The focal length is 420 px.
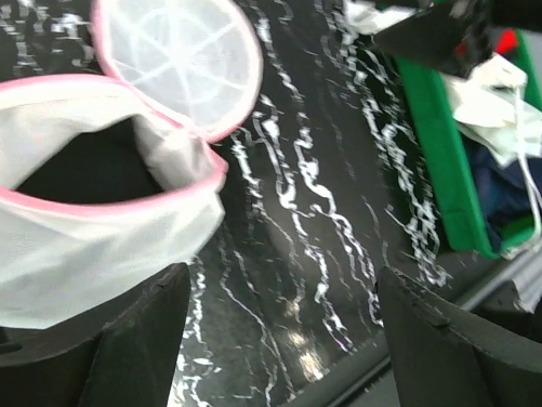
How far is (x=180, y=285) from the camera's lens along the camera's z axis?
132 mm

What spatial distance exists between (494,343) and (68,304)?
0.253 m

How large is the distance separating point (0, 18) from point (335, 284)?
377 millimetres

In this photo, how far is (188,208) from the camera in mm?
289

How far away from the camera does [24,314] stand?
254mm

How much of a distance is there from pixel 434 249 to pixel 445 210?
53 mm

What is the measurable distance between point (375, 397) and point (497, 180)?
1.063ft

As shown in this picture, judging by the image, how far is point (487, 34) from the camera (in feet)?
0.950

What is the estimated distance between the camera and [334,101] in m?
0.495

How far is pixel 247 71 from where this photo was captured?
41.9cm

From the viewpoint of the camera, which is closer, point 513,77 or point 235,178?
point 235,178

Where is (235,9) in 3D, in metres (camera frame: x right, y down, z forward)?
(-0.035, -0.193, 0.427)

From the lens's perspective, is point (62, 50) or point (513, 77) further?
point (513, 77)

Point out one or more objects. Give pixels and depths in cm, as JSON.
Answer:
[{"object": "bra", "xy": [83, 171], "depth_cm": 30.4}]

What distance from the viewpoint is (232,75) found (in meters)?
0.417

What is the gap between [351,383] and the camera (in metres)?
0.441

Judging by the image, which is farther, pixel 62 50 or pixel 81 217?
pixel 62 50

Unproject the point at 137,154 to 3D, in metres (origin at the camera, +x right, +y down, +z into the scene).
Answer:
(-0.101, -0.037, 0.327)
